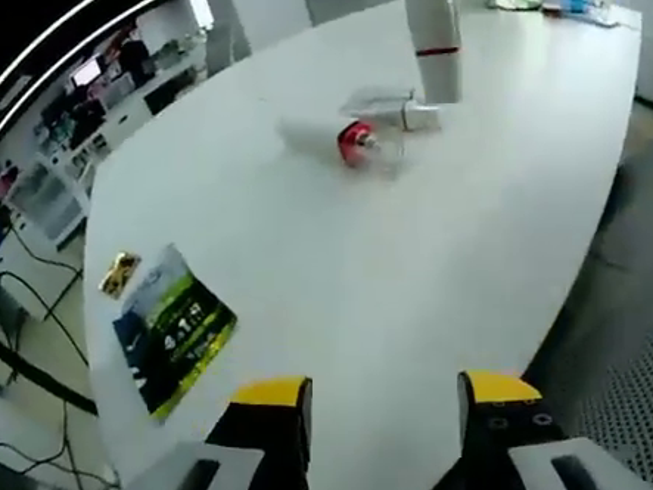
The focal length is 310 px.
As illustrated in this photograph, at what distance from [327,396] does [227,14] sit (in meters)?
3.09

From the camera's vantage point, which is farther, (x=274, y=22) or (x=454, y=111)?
(x=274, y=22)

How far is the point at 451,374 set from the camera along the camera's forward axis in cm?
15.4

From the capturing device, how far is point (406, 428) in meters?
0.14

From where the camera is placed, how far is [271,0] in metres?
2.18

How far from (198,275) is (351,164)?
183mm

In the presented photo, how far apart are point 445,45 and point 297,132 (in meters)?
0.22

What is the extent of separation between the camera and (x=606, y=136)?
216 millimetres

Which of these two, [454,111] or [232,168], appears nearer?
[454,111]

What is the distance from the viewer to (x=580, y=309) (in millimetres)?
145

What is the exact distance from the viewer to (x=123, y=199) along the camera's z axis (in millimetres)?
495

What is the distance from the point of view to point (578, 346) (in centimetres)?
13.2

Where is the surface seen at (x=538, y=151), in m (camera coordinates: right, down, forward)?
(0.197, -0.089, 0.236)

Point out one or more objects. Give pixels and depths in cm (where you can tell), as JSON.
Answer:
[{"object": "small gold packet", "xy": [118, 270]}, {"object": "red-capped tube", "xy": [348, 140], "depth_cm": 28.2}, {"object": "white table", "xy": [398, 250], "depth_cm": 22.1}]

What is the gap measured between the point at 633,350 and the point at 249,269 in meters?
0.29

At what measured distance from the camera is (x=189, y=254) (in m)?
0.30

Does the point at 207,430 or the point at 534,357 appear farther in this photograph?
the point at 207,430

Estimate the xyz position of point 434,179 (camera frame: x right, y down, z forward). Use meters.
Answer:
(0.092, -0.057, 0.257)
